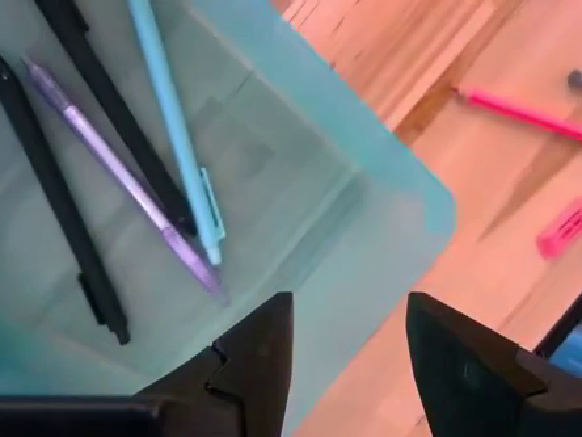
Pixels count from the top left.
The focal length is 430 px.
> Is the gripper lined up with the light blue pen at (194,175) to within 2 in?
no
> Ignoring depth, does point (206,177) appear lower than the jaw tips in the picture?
no
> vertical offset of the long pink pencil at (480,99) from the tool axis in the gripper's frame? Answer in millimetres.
up: 48 mm
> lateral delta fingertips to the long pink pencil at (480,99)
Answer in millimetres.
right: 89 mm
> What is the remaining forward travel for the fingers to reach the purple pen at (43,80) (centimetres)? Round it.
10 cm
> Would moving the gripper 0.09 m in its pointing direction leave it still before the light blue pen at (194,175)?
yes
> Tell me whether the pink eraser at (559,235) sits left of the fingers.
no
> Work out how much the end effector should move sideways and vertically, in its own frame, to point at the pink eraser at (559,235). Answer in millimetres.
right: 170 mm, down: 50 mm
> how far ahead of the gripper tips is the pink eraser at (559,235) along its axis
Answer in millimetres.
204 mm
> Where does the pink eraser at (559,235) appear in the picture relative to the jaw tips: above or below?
above
